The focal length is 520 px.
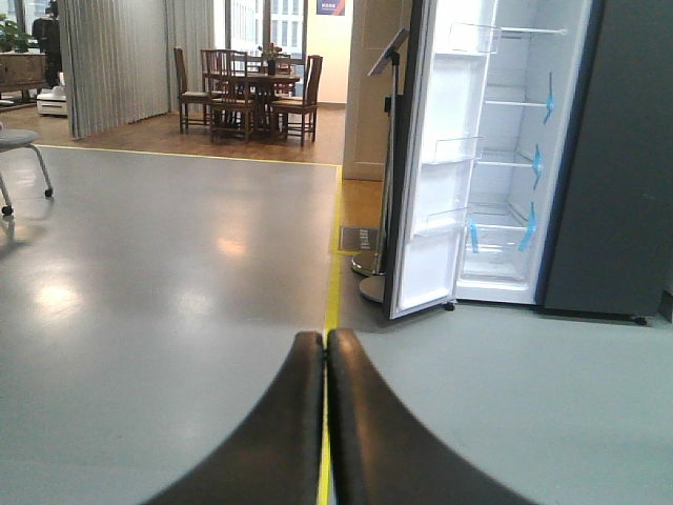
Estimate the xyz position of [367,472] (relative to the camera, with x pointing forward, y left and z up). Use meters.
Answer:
(0.065, -0.005, -0.030)

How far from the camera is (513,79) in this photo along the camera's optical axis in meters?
2.441

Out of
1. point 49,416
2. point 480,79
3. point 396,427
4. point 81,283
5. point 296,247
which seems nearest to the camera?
point 396,427

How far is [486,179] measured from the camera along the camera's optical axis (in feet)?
8.477

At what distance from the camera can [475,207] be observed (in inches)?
101.89

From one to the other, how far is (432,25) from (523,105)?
0.932m

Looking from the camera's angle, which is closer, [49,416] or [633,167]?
[49,416]

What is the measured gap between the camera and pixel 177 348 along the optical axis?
6.059 feet

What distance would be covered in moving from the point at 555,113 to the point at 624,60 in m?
0.294

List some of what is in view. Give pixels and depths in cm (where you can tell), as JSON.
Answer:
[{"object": "door bins", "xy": [452, 147], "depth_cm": 193.4}, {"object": "small sign", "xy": [332, 5]}, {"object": "fridge", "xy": [514, 159], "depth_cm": 253.2}, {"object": "blue tape strips", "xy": [535, 164], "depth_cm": 226.1}]

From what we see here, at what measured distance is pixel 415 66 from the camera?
5.675 feet

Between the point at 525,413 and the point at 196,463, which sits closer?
the point at 196,463

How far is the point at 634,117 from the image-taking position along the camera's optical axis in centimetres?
195.4

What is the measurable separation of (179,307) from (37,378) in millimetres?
594

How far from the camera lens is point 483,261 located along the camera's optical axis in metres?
2.286

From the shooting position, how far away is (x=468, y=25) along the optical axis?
1.759 meters

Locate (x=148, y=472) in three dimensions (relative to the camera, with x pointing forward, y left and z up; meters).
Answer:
(1.306, 0.436, -0.608)

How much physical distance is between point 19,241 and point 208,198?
4.192ft
